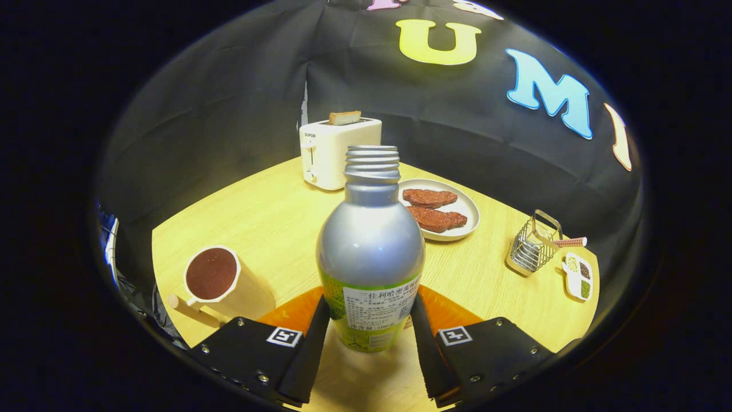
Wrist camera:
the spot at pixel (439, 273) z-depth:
25 cm.
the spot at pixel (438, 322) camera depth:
8 cm.
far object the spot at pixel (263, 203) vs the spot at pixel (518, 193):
The spot at pixel (518, 193).
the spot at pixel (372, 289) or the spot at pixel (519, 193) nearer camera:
The spot at pixel (372, 289).
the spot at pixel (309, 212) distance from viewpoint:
37 cm.
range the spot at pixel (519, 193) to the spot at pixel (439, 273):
45 cm.
